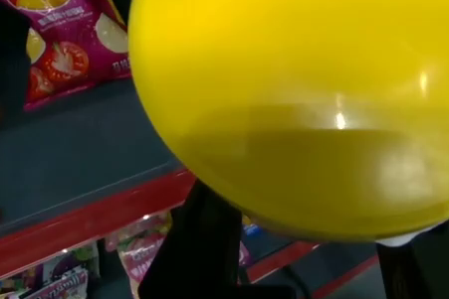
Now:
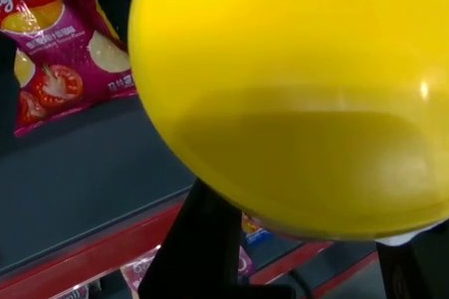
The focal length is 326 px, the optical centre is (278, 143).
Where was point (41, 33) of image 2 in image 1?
[52, 11]
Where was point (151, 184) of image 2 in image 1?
[149, 153]
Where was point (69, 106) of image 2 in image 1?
[75, 84]
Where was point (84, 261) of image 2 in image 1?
[82, 221]
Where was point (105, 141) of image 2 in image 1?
[107, 115]
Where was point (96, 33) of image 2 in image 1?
[102, 15]
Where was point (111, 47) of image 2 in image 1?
[116, 28]
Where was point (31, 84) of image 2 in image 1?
[41, 61]
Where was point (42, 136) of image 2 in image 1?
[49, 110]
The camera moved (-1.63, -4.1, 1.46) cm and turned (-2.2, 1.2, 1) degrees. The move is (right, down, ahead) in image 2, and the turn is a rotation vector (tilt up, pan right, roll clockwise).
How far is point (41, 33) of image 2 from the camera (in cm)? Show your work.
In image 1: (52, 11)
Lens distortion: small
Without the rotation = (52, 11) rotated by (2.2, -1.2, -1) degrees = (35, -2)
Disparity in y = -2 − 33 = -35 px
Pixels from centre = -2 − 143 = -145 px
Depth = (focal length × move down − pixels from centre × move ahead) ÷ disparity = (326 × (-4.1) − (-145) × 1.46) ÷ (-35) = (-1336.6 − (-211.7)) ÷ (-35) = -1124.9 ÷ (-35) = 32.1 cm
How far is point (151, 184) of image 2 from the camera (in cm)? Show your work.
In image 1: (149, 153)
Lens distortion: small
Without the rotation = (149, 153) rotated by (2.2, -1.2, -1) degrees = (141, 143)
Disparity in y = 143 − 184 = -41 px
Pixels from centre = 143 − 143 = 0 px
Depth = (focal length × move down − pixels from centre × move ahead) ÷ disparity = (326 × (-4.1) − 0 × 1.46) ÷ (-41) = (-1336.6 − 0) ÷ (-41) = -1336.6 ÷ (-41) = 32.6 cm
